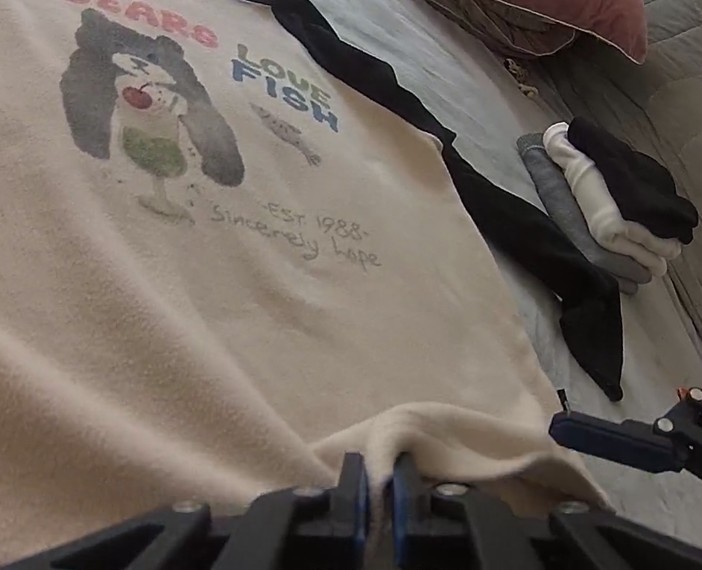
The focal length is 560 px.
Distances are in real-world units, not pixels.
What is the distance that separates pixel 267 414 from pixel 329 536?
0.272 feet

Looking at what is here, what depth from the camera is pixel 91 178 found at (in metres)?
0.189

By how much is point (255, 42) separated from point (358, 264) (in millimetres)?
192

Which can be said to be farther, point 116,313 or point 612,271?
point 612,271

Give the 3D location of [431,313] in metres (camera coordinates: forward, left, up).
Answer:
(0.287, -0.042, -0.015)

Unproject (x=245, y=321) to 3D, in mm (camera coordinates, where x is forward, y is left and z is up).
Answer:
(201, 39, -13)

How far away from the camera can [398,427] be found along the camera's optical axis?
0.151 meters

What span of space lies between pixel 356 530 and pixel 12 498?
0.283 ft

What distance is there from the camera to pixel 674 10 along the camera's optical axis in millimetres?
974

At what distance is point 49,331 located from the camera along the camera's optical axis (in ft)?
0.474

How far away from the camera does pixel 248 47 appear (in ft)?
1.123

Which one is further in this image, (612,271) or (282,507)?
(612,271)

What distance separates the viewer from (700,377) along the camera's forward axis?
2.096ft

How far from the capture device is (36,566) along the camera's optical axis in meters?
0.064

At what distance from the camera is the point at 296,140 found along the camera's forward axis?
30.2cm

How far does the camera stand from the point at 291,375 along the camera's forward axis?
200 millimetres

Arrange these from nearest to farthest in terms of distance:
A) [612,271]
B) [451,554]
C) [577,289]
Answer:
1. [451,554]
2. [577,289]
3. [612,271]

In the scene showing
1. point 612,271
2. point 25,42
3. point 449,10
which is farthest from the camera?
point 449,10

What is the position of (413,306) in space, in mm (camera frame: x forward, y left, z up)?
(279, -32, -11)

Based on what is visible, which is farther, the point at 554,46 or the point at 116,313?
the point at 554,46

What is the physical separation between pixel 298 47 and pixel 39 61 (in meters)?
0.232

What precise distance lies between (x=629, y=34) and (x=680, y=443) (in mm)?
850

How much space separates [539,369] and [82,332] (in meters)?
0.253
